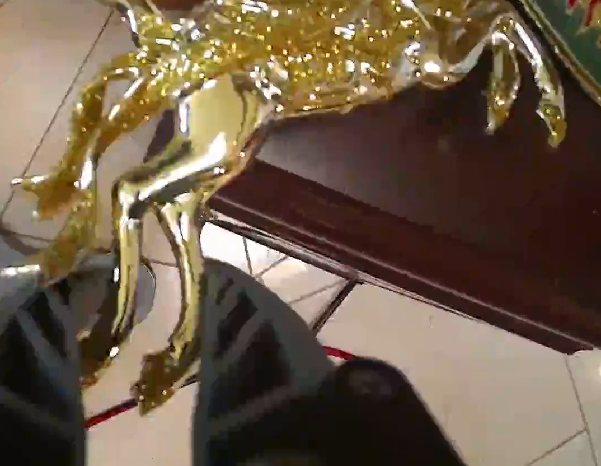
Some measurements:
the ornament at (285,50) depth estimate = 11.1 centimeters
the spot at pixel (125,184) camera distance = 10.0 centimeters
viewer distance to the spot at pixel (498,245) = 16.4 centimeters
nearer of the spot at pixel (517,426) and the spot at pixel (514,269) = the spot at pixel (514,269)
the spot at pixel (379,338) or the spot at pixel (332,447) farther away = the spot at pixel (379,338)
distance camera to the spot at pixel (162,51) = 10.4 centimeters
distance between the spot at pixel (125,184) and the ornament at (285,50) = 4.3 centimeters
